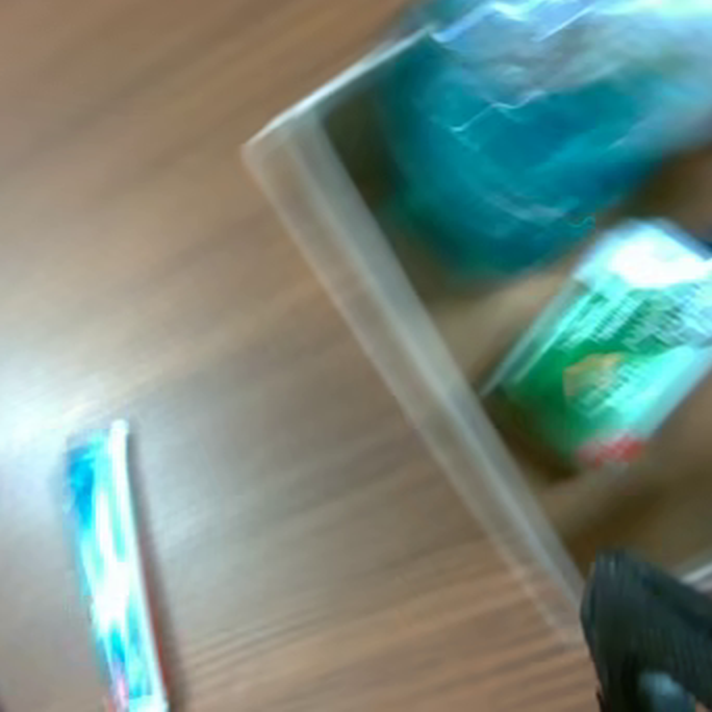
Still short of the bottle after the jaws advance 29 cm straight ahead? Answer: No.
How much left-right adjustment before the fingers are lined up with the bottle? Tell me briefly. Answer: For the bottle: 14.0 cm right.
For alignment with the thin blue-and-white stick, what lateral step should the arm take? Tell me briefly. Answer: Roughly 7.1 cm left for the thin blue-and-white stick.
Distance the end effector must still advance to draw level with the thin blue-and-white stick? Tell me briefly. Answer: 16.7 cm forward.
